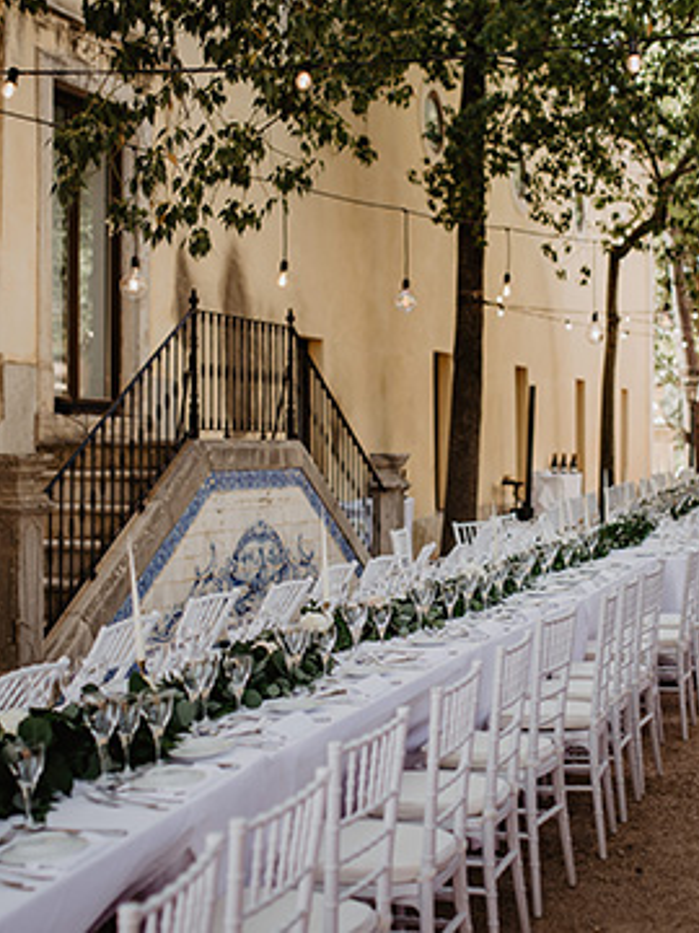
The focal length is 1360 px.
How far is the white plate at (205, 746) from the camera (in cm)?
427.3
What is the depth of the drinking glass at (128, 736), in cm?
397.1
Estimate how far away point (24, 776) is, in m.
3.469
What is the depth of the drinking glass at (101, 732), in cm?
391.6
